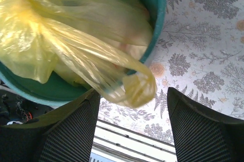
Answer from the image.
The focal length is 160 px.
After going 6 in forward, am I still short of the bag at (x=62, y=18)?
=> Nope.
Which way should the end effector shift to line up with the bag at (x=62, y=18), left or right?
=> Left.
